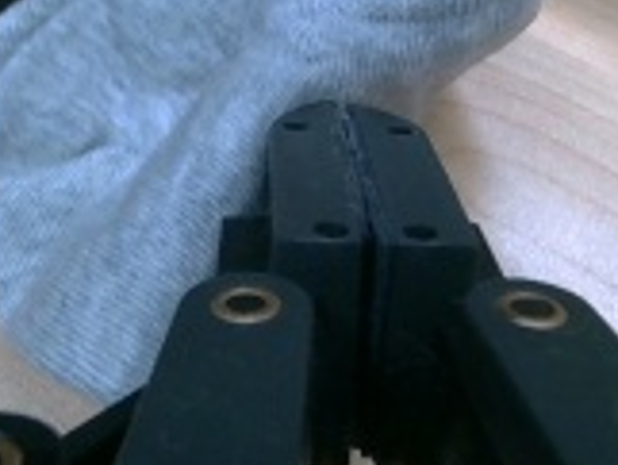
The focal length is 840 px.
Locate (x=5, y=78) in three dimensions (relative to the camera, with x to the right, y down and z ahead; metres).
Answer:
(-0.043, -0.022, 0.115)

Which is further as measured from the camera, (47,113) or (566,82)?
(566,82)

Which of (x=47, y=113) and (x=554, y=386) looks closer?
(x=554, y=386)

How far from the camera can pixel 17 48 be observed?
0.387ft

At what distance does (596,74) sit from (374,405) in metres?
0.093

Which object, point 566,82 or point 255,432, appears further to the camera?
point 566,82

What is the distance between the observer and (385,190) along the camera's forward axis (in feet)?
0.261

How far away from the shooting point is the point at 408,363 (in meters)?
0.076

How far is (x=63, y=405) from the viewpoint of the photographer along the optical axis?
11.7cm

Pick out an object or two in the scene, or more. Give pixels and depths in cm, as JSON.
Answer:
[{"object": "grey sock", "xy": [228, 97], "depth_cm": 9.5}]

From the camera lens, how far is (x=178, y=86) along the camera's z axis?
0.367 feet

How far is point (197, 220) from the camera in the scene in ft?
0.303

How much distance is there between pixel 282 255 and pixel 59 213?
40 millimetres

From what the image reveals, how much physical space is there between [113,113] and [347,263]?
0.052 metres

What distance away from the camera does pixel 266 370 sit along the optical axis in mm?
62

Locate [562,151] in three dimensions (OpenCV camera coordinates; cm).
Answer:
(4.2, -1.4, 14.0)

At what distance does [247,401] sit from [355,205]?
26mm

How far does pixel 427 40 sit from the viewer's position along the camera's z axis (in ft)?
0.304
